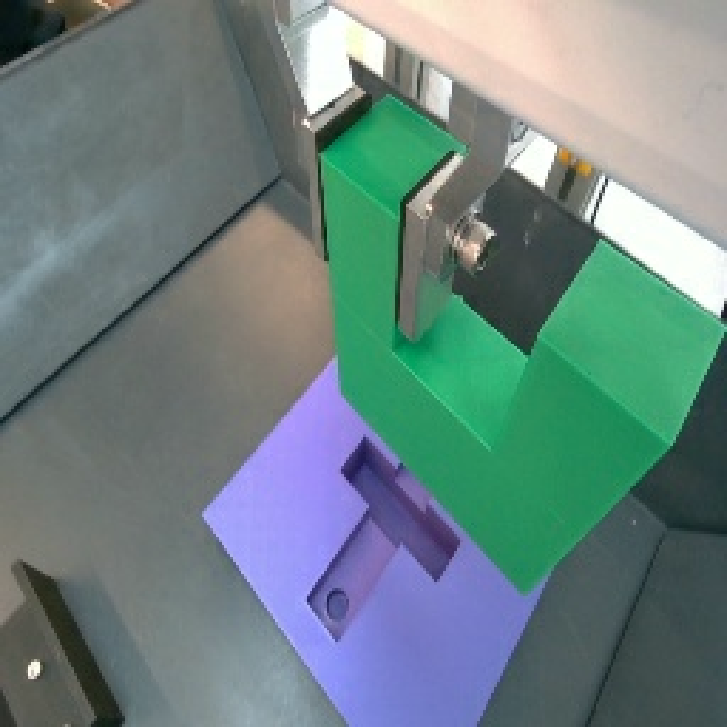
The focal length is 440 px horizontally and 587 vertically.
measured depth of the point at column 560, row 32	0.063 meters
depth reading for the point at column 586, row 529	0.122 meters
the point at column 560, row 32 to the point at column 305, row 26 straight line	0.076 meters
